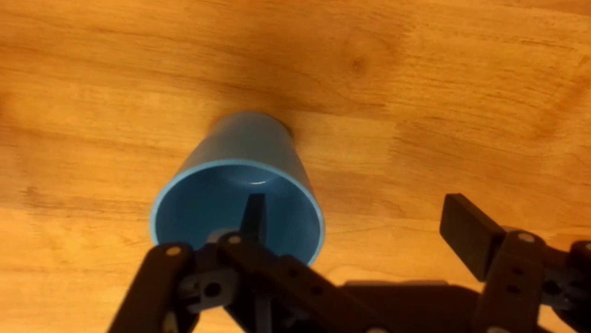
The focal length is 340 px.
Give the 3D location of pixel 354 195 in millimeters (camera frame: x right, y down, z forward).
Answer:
(42, 21, 246)

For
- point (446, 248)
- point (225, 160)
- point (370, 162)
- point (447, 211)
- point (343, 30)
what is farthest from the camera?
point (446, 248)

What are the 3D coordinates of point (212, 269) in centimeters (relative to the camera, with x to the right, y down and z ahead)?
(-2.7, 3.3, 11.0)

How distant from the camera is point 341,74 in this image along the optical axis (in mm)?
201

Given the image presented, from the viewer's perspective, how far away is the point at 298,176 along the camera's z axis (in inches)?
5.67

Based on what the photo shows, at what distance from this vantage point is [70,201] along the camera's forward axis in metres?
0.240

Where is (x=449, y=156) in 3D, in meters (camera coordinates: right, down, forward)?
(0.105, -0.007, 0.232)

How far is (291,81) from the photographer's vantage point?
20.2 centimetres

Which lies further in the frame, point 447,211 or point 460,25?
point 460,25

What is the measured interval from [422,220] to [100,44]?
242 millimetres

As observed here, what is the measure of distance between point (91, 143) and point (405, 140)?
0.664 feet

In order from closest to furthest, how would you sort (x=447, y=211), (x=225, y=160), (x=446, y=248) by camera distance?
(x=225, y=160)
(x=447, y=211)
(x=446, y=248)

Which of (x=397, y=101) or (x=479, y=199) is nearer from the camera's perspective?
(x=397, y=101)

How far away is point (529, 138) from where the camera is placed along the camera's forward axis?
227 millimetres

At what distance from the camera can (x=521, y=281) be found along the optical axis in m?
0.087

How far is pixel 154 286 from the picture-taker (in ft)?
0.297

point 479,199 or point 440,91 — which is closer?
point 440,91

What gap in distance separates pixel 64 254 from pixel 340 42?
0.257 m

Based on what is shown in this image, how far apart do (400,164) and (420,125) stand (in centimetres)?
3.0

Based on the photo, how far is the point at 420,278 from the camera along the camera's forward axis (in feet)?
0.959

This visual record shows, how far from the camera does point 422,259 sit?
0.921 ft

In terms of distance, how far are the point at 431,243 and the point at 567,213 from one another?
103 mm

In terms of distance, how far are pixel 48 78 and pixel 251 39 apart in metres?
0.119
